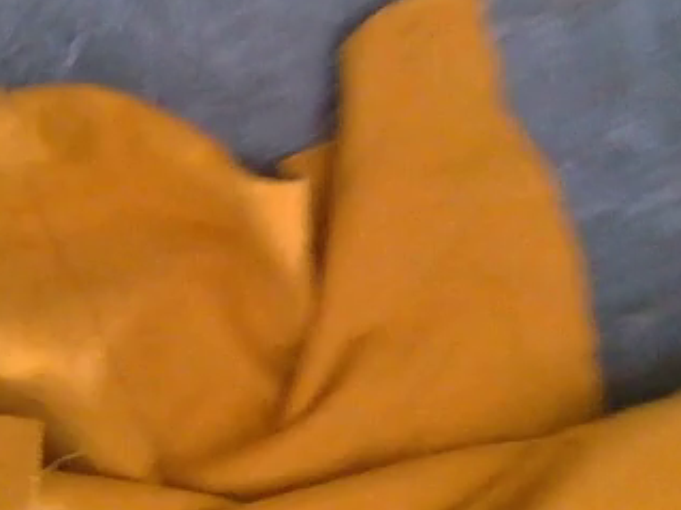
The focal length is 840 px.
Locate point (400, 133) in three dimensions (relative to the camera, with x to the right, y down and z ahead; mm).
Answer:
(14, -29, 206)

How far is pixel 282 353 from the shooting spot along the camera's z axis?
8.14 inches

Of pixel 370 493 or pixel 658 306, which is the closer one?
pixel 370 493

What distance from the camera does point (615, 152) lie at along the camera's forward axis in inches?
9.17

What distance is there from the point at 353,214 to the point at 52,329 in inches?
2.98

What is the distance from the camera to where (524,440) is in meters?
0.230

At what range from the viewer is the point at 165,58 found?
0.622 feet

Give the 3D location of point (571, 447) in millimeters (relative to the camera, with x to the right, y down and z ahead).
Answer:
(60, 51, 226)

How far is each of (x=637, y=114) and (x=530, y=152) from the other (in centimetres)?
3.4

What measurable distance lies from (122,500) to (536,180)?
0.130 meters

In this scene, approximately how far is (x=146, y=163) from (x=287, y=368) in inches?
2.51

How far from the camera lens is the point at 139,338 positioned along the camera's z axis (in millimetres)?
187

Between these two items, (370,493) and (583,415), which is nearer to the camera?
(370,493)

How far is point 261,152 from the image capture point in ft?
0.660

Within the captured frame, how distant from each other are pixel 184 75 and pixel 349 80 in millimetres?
38

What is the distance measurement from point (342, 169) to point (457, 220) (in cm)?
3.4

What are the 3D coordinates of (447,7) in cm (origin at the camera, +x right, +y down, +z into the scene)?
(2.5, -5.8, 20.5)

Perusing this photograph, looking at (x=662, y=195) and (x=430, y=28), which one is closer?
(x=430, y=28)

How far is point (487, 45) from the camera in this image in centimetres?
21.0

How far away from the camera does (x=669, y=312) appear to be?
25.1cm

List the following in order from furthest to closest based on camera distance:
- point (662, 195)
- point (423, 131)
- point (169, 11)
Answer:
1. point (662, 195)
2. point (423, 131)
3. point (169, 11)

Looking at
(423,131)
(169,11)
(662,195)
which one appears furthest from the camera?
(662,195)

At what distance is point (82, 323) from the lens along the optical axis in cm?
18.0
